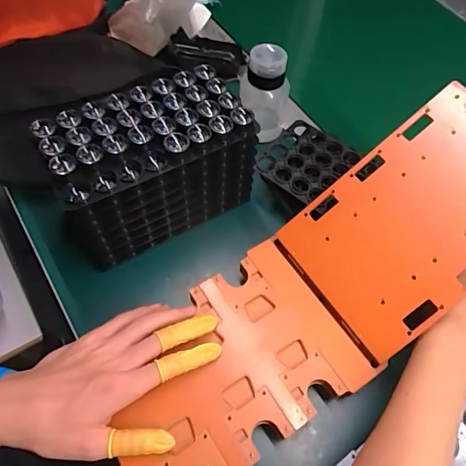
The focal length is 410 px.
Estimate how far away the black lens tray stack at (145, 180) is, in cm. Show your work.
Endpoints: (59, 200), (257, 122)
True span ~ 22.2 cm
Apparent span = sqrt((257 - 59)**2 + (200 - 122)**2) = 213 px
Depth = focal length * true span / apparent span = 410 * 22.2 / 213 = 42.7 cm
